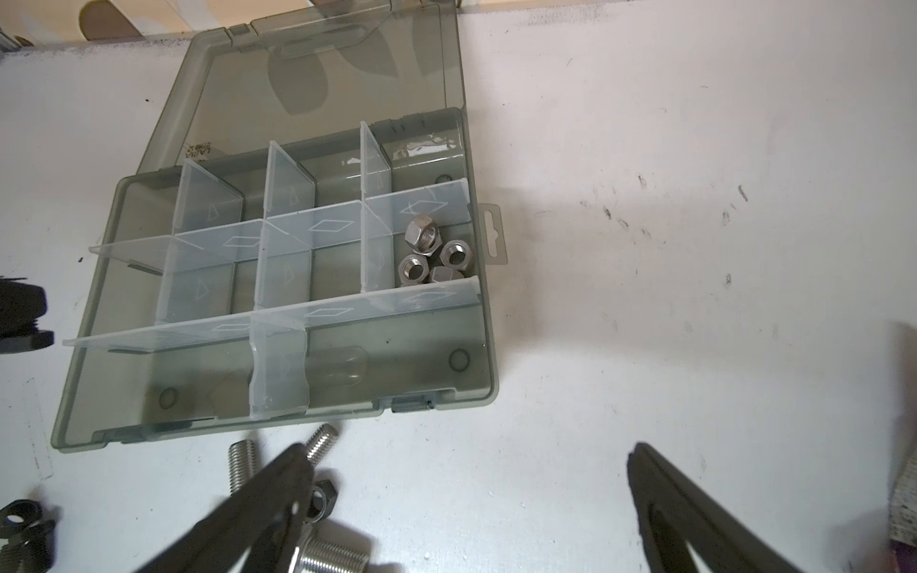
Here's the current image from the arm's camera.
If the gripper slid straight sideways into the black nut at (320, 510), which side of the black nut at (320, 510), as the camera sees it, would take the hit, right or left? right
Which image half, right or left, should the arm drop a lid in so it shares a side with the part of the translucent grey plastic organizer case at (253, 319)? left
